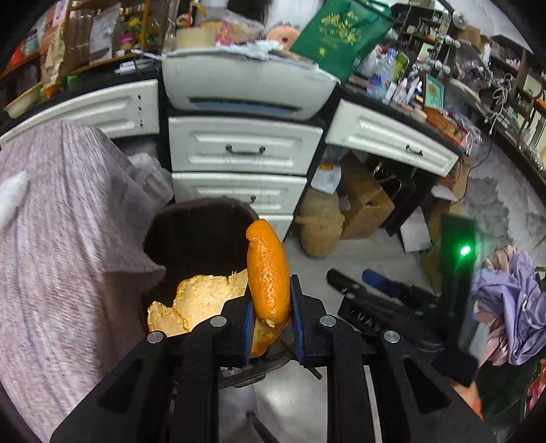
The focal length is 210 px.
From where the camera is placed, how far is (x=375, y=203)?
0.974m

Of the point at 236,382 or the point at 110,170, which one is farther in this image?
the point at 236,382

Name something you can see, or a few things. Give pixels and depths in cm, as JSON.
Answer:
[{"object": "curled orange citrus peel", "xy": [268, 272], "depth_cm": 9.7}]

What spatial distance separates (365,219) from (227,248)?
2.569ft

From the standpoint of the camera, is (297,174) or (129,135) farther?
(297,174)

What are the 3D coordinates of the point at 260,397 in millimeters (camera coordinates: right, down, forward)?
(-48, 593, 557)

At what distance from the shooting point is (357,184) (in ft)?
3.085

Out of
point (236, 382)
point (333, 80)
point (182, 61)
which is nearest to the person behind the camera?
point (236, 382)

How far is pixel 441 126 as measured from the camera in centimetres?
62.4

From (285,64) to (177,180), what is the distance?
435mm

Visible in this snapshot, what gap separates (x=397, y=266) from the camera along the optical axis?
1.084 m

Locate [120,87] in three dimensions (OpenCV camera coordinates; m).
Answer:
(-0.363, -0.335, 0.307)

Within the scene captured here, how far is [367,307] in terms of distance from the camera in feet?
0.413

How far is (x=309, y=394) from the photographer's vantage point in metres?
0.589

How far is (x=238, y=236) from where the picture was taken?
0.412 metres

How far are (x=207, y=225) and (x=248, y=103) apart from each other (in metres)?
0.302

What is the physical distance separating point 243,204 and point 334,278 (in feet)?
0.741

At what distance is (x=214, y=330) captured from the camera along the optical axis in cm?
7.2
